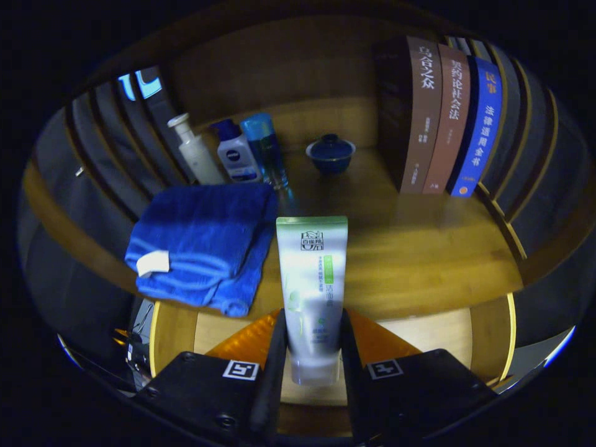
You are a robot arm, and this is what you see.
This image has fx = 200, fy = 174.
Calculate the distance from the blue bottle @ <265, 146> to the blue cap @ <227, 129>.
~7.6 cm.
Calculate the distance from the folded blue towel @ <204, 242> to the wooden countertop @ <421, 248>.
~23.5 cm.
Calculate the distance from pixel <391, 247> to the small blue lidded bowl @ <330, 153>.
~16.9 cm.
